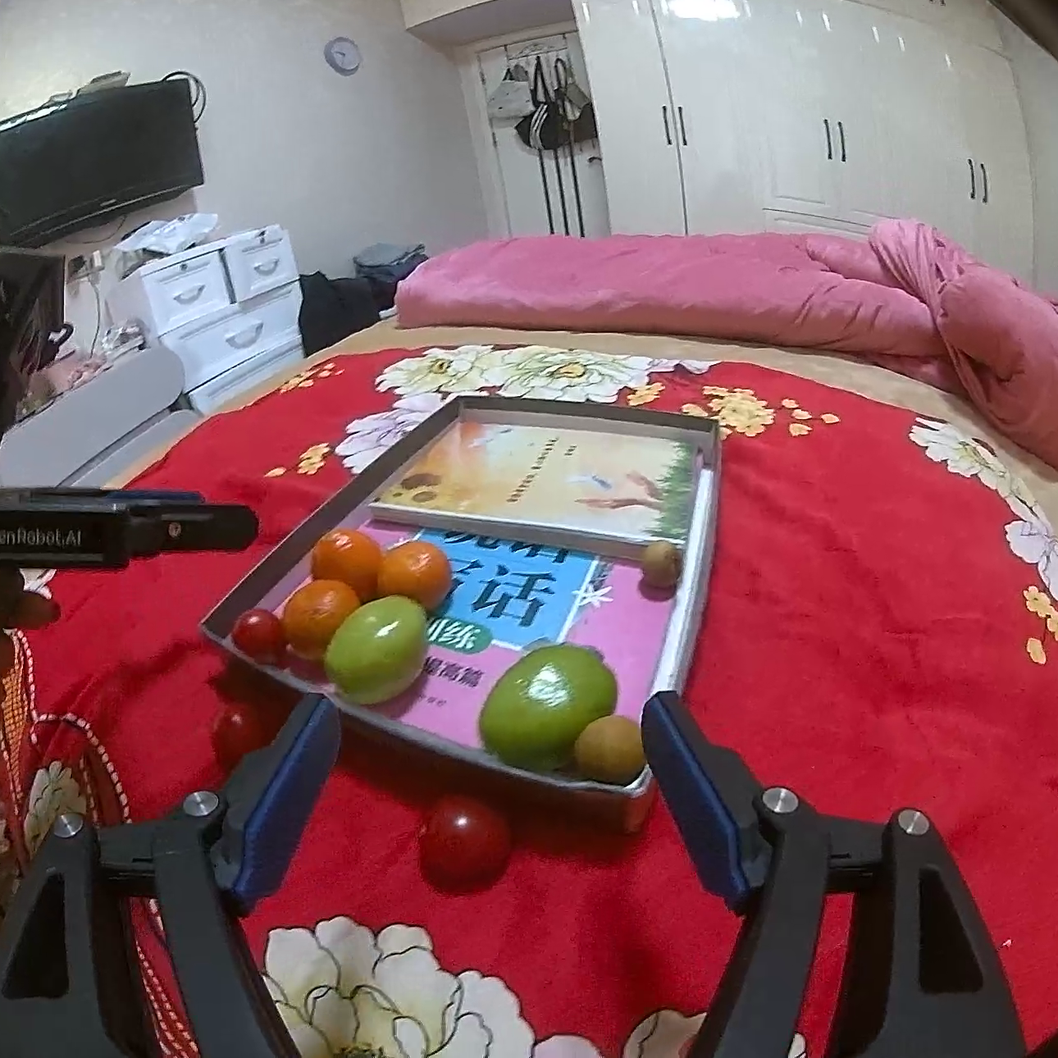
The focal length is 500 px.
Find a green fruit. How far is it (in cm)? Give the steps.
Location: (378, 649)
Edge pixels: (334, 685), (426, 615)
Apparent size = √((426 - 334)² + (685 - 615)²) = 116 px
Actual size ≈ 5.0 cm
Depth = focal length · actual size / apparent size = 500 · 5.0 / 116 = 21.6 cm
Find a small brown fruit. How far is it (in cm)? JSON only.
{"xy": [611, 752], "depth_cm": 14.9}
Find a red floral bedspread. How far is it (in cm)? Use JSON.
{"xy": [902, 637], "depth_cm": 19.2}
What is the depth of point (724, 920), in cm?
12.3
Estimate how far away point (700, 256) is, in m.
0.652
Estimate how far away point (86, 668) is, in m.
0.259
